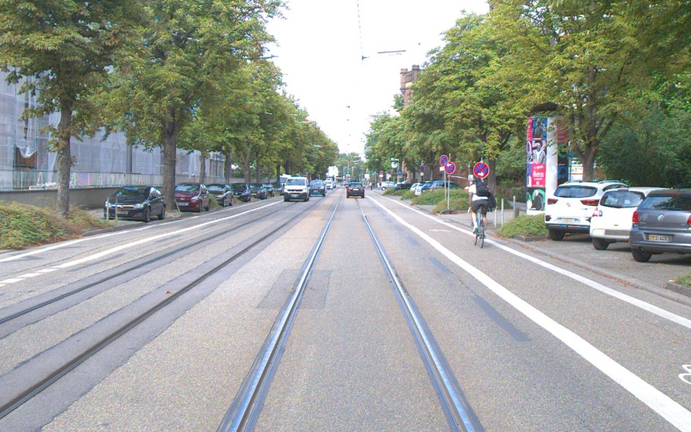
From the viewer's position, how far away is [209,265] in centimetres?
1432

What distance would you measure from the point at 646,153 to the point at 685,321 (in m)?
24.6

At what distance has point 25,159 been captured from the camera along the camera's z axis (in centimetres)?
5341

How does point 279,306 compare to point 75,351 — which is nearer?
point 75,351

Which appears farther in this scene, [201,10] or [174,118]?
[174,118]

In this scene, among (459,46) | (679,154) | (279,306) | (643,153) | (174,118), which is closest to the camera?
(279,306)

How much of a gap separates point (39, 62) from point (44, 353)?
1747cm

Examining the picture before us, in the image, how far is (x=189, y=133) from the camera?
150ft

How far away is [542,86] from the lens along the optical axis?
24469 millimetres

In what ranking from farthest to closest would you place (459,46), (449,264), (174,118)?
(459,46) > (174,118) > (449,264)

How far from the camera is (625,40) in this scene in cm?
2272

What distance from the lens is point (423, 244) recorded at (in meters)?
19.8

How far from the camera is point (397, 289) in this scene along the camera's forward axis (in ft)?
37.3

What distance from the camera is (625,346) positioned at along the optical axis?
763cm

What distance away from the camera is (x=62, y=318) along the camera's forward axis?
883 centimetres

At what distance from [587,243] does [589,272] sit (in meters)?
6.65

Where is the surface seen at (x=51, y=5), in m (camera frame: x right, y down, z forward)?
(-8.04, -5.51, 21.46)

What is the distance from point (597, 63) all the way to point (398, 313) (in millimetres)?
16773

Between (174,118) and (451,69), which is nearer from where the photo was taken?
(174,118)

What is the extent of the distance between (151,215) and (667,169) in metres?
20.1

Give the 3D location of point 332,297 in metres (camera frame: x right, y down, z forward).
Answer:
(-0.17, 1.02, 10.36)

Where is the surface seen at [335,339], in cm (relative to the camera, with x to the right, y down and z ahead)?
(-10, 114, 764)

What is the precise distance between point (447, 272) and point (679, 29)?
8.67 metres
